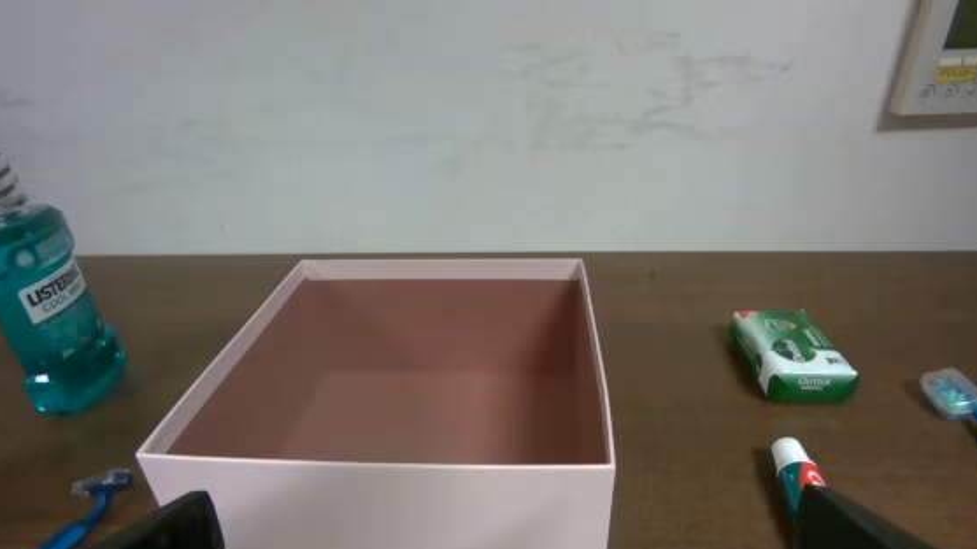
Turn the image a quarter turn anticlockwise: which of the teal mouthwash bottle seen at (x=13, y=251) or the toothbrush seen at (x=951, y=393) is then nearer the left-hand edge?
the teal mouthwash bottle
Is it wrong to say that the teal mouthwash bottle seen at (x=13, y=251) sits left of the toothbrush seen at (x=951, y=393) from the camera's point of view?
no
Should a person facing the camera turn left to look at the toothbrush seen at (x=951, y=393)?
yes
